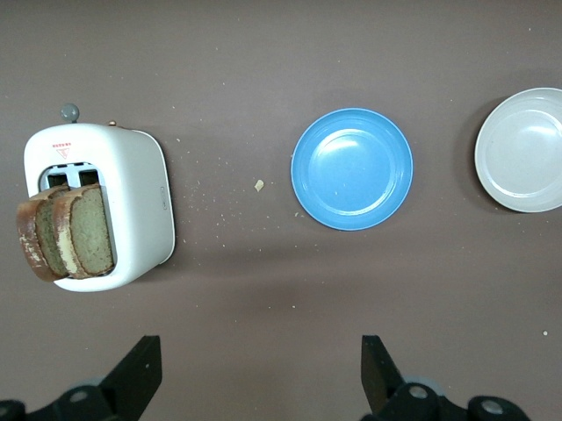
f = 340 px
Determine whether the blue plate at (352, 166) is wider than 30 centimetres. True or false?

false

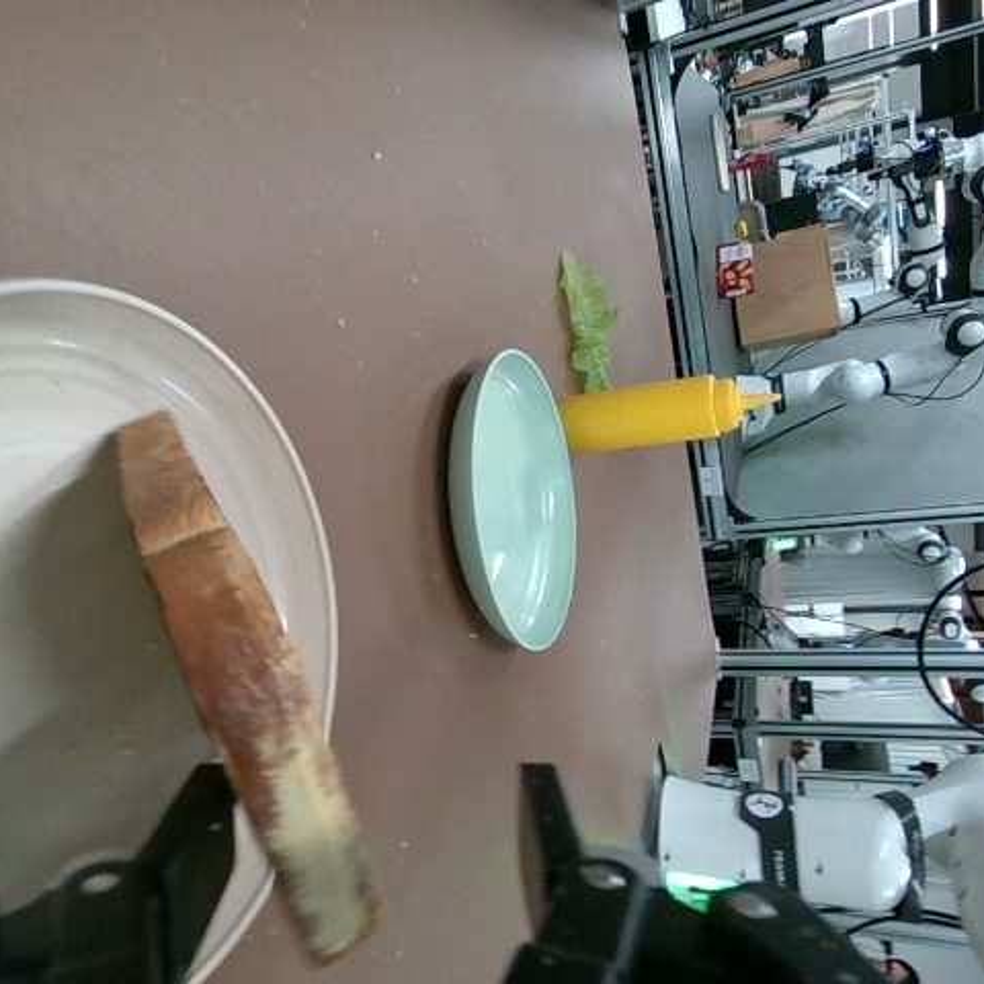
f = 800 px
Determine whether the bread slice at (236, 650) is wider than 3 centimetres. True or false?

false

